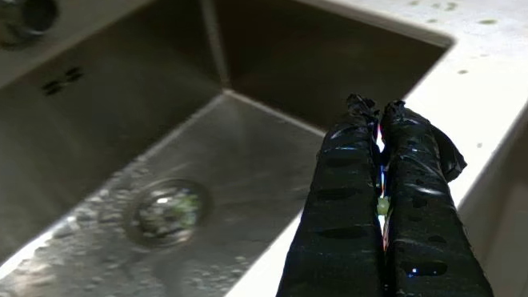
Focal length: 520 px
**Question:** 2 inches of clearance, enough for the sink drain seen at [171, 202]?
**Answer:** No.

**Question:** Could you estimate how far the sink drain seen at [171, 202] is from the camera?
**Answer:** Roughly 28.1 inches.

